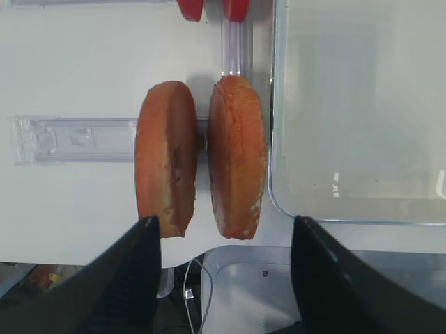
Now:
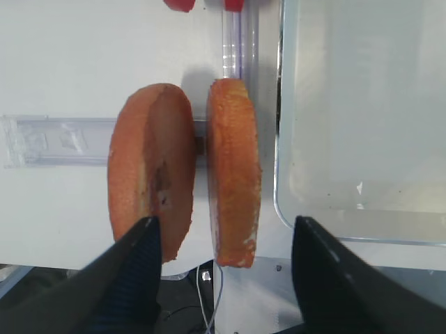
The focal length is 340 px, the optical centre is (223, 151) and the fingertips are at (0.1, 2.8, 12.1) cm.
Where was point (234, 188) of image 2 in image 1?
[244, 158]
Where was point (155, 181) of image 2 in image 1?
[173, 158]
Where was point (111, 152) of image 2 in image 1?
[137, 132]
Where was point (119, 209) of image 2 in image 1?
[145, 180]
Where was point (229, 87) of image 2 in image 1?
[236, 80]
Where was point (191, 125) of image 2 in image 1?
[195, 122]
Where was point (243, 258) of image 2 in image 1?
[248, 227]
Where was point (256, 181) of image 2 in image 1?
[262, 152]
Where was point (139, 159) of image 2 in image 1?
[162, 138]
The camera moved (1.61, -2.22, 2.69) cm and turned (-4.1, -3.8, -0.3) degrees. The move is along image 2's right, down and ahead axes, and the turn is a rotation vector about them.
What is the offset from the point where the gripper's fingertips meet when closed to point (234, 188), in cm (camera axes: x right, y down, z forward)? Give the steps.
Match in image 1: (244, 158)
Lens distortion: small
Without the rotation = (244, 158) rotated by (4.1, 3.8, 0.3) degrees = (267, 134)
Disparity in y = 134 − 188 = -54 px
Pixels from centre = 134 − 151 = -17 px
Depth = (focal length × move down − pixels from centre × move ahead) ÷ disparity = (340 × (-2.22) − (-17) × 2.69) ÷ (-54) = (-754.8 − (-45.73)) ÷ (-54) = -709.07 ÷ (-54) = 13.1 cm
Right of the camera = (x − centre x) × depth ÷ focal length = (234 − 223) × 13.1 ÷ 340 = 0.4 cm
Down from the camera = (y − centre y) × depth ÷ focal length = (188 − 151) × 13.1 ÷ 340 = 1.4 cm
Offset = (right, down, depth) − fingertips = (0.4, 1.4, 13.1) − (0.1, 2.8, 12.1) = (0.3, -1.4, 1.0) cm
Between the fingers? maybe
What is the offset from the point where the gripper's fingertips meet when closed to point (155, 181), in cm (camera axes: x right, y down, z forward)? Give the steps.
Match in image 1: (173, 158)
Lens distortion: small
Without the rotation = (173, 158) rotated by (4.1, 3.8, 0.3) degrees = (196, 133)
Disparity in y = 133 − 181 = -48 px
Pixels from centre = 133 − 151 = -18 px
Depth = (focal length × move down − pixels from centre × move ahead) ÷ disparity = (340 × (-2.22) − (-18) × 2.69) ÷ (-48) = (-754.8 − (-48.42)) ÷ (-48) = -706.38 ÷ (-48) = 14.7 cm
Right of the camera = (x − centre x) × depth ÷ focal length = (155 − 223) × 14.7 ÷ 340 = -2.9 cm
Down from the camera = (y − centre y) × depth ÷ focal length = (181 − 151) × 14.7 ÷ 340 = 1.3 cm
Offset = (right, down, depth) − fingertips = (-2.9, 1.3, 14.7) − (0.1, 2.8, 12.1) = (-3.0, -1.5, 2.6) cm
Between the fingers? no
